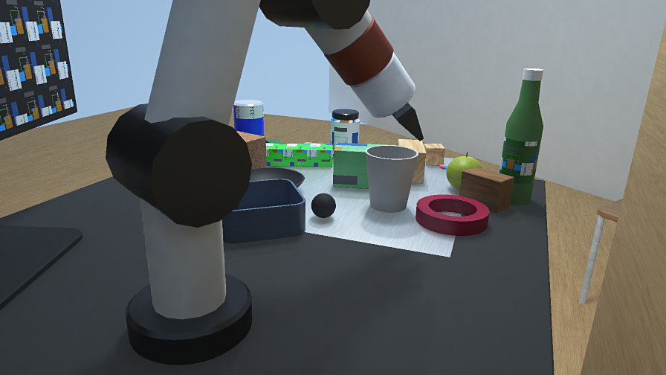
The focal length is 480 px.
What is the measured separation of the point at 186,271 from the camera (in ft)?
1.449

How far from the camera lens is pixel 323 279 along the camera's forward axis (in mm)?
599

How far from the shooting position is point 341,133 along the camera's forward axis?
3.559 ft

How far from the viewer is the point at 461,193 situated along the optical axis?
85.7cm

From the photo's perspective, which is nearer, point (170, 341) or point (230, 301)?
point (170, 341)

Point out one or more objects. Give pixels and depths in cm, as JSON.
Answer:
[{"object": "block", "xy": [487, 187], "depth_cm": 81.7}, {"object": "bottle", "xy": [523, 138], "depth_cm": 81.3}]

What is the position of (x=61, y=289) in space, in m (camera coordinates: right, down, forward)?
(-0.317, 0.119, 0.563)

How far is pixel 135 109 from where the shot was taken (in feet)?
1.467

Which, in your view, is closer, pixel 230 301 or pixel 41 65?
pixel 230 301

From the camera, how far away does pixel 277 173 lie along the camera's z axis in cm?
93.5

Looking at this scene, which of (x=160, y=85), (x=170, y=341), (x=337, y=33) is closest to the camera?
(x=160, y=85)

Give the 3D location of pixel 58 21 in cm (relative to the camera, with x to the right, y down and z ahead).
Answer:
(-42.7, -25.7, 75.0)

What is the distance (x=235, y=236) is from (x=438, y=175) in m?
0.483

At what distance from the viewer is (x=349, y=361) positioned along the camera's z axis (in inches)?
18.06

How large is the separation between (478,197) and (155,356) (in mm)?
585

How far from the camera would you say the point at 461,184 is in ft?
2.799

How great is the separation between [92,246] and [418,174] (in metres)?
0.581

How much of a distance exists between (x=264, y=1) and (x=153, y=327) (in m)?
0.367
